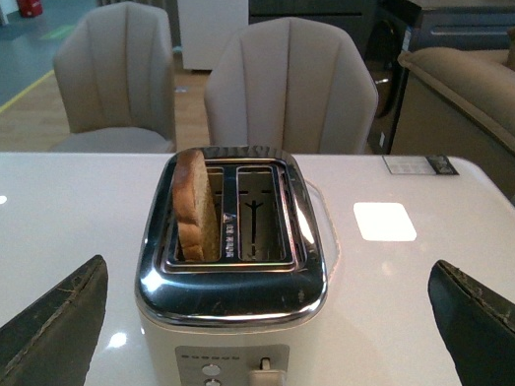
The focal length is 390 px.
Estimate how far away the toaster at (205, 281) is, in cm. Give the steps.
True size ≈ 14.6 cm
Edge pixels: (135, 281), (326, 281)
Size in the image = 326 - 135 = 191 px
Depth = focal length * true size / size in the image = 390 * 14.6 / 191 = 29.8 cm
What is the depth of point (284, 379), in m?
0.30
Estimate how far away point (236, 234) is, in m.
0.34
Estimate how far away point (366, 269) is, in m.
0.56
